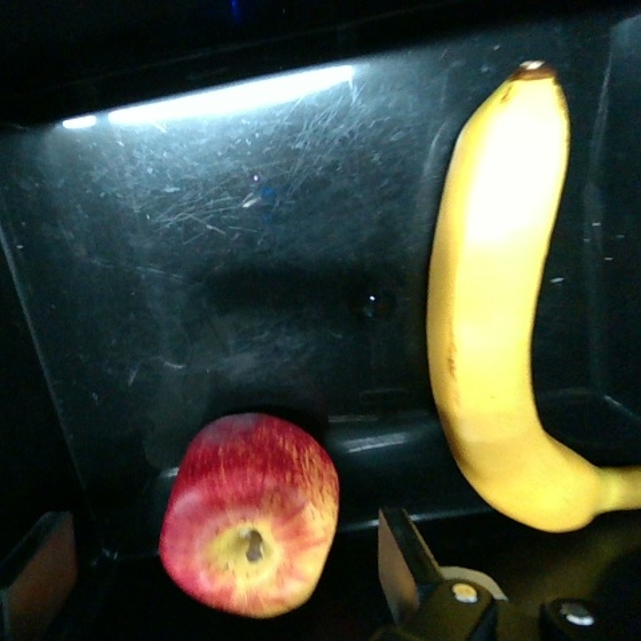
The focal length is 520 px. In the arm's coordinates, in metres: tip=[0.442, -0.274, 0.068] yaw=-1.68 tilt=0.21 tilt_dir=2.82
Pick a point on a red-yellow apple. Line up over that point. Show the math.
Red-yellow apple: at (251, 532)
Spot straight below the gripper: (234, 492)
Error right in the image ≈ 0.006 m
Error up in the image ≈ -0.015 m
Image right, in the arm's axes = (cos(yaw), sin(yaw)) = (cos(-1.68), sin(-1.68)) = (-0.109, -0.994)
Image up, in the arm's axes = (-sin(yaw), cos(yaw)) = (0.994, -0.109)
Move = error right · image right + error up · image up = 0.006 · (-0.109, -0.994) + (-0.015) · (0.994, -0.109) = (-0.016, -0.004) m
Target = tip + move = (0.442, -0.274) + (-0.016, -0.004) = (0.426, -0.278) m
Distance to move = √((-0.016)² + (-0.004)²) = 0.016 m
Already lined up (within 0.02 m)? 0.016 < 0.02, so yes
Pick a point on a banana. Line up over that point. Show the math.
Banana: at (496, 293)
Spot straight below the gripper: (234, 492)
Error right in the image ≈ 0.092 m
Error up in the image ≈ 0.064 m
Image right, in the arm's axes = (cos(yaw), sin(yaw)) = (cos(-1.68), sin(-1.68)) = (-0.109, -0.994)
Image up, in the arm's axes = (-sin(yaw), cos(yaw)) = (0.994, -0.109)
Move = error right · image right + error up · image up = 0.092 · (-0.109, -0.994) + 0.064 · (0.994, -0.109) = (0.054, -0.098) m
Target = tip + move = (0.442, -0.274) + (0.054, -0.098) = (0.496, -0.372) m
Distance to move = √(0.054² + (-0.098)²) = 0.112 m
Already lined up (within 0.02 m)? 0.112 ≥ 0.02, so no
